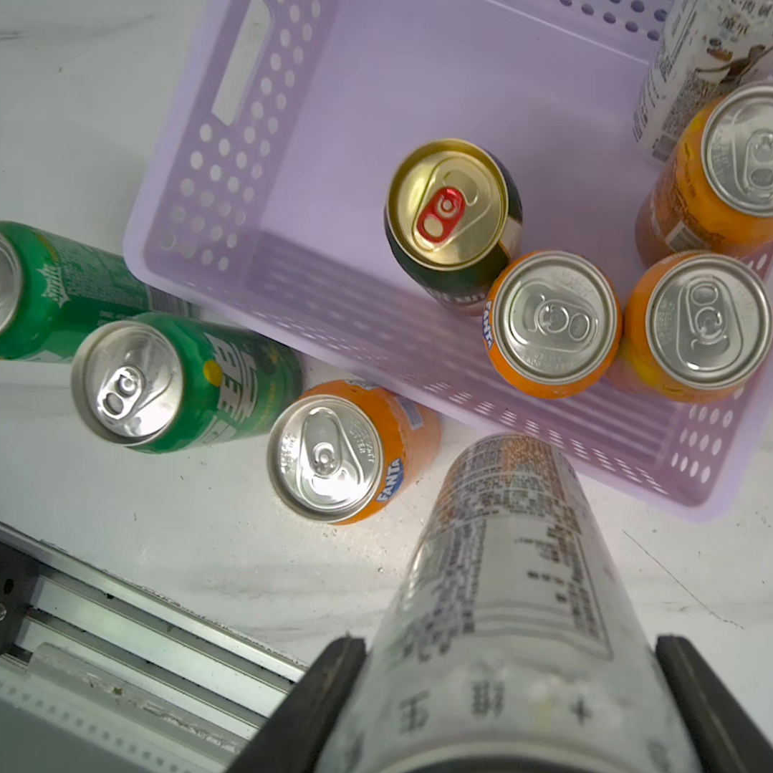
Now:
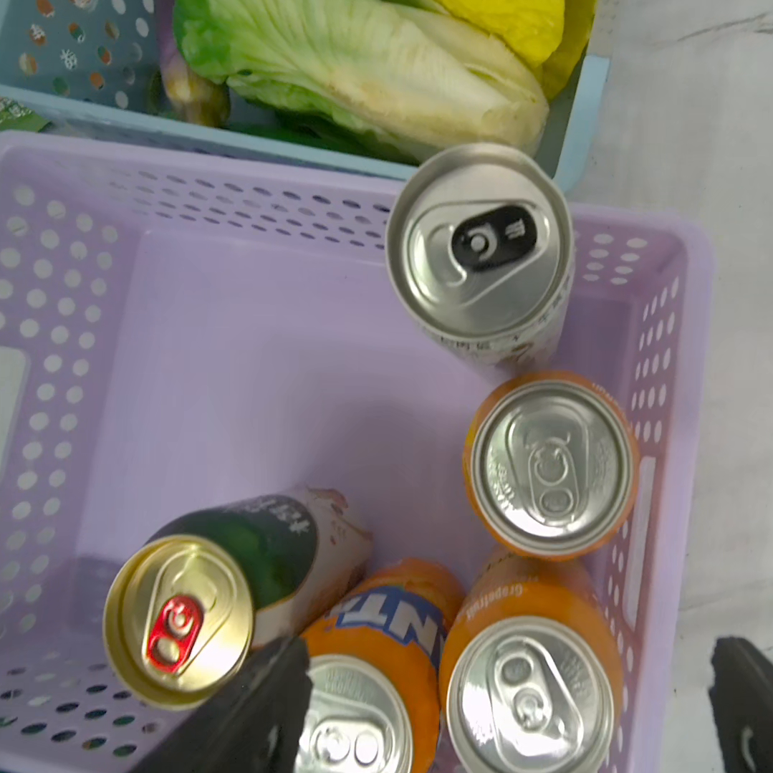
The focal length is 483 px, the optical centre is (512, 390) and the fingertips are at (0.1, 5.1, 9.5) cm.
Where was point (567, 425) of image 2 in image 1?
out of view
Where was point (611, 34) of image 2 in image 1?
out of view
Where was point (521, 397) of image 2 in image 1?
[753, 93]
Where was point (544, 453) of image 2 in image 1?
[761, 140]
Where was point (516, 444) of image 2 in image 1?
[740, 129]
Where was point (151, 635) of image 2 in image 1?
[421, 213]
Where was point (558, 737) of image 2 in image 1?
[722, 351]
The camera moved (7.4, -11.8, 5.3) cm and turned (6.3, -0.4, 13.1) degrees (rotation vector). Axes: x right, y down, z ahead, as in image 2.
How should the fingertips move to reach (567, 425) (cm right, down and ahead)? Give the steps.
In image 1: out of view, so can't triangulate
Depth by eye ~ 16.4 cm
Right of the camera = (x - centre x) * depth / focal length = (567 - 512) * 16.4 / 483 = 1.9 cm
Down from the camera = (y - centre y) * depth / focal length = (425 - 390) * 16.4 / 483 = 1.2 cm
From the fingertips = (right, down, depth) - fingertips = (1.9, 1.2, 16.4) - (0.1, 5.1, 9.5) = (1.8, -3.9, 6.9) cm
Between the fingers? no
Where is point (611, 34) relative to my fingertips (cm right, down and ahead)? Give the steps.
In image 1: out of view, so can't triangulate
Depth by eye ~ 20.7 cm
Right of the camera ~ 4.3 cm
Down from the camera ~ -14.3 cm
From the fingertips = (right, down, depth) - fingertips = (4.3, -14.3, 20.7) - (0.1, 5.1, 9.5) = (4.2, -19.4, 11.2) cm
Between the fingers? no
